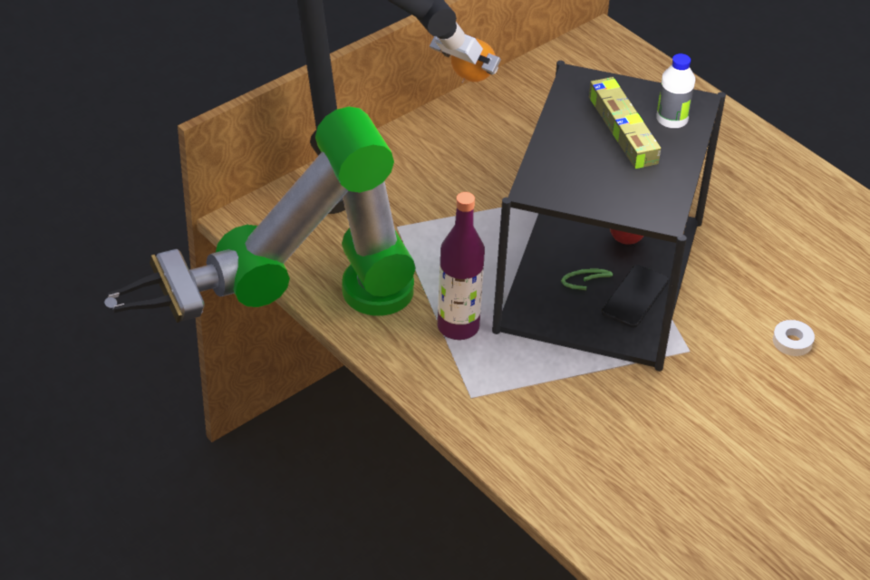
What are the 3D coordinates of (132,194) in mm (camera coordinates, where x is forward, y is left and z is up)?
(4294, 743, 235)

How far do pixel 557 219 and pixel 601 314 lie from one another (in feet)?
0.850

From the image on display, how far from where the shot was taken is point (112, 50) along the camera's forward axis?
4707mm

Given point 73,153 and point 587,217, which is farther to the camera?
point 73,153

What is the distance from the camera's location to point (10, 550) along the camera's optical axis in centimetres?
351.6

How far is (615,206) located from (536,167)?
159 mm

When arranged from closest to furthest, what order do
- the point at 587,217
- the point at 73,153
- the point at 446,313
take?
the point at 587,217, the point at 446,313, the point at 73,153

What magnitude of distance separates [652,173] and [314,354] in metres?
1.117

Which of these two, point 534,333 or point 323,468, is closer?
point 534,333

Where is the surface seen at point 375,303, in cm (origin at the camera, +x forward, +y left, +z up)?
(310.4, 10.5, -2.3)

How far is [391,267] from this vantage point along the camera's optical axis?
10.046ft

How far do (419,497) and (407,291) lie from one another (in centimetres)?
67.4

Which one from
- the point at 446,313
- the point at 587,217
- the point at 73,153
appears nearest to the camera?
the point at 587,217

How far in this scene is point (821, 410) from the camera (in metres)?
2.998

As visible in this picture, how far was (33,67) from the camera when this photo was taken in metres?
4.643

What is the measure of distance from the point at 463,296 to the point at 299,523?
31.90 inches

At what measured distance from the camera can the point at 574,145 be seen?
2995mm

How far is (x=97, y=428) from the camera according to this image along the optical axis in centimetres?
375.4

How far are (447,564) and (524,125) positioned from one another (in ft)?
2.947

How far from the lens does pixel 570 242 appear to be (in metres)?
3.257

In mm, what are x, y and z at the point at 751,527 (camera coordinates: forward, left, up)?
(2812, -510, -383)

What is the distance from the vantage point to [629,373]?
3.046m

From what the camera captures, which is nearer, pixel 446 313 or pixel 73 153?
pixel 446 313
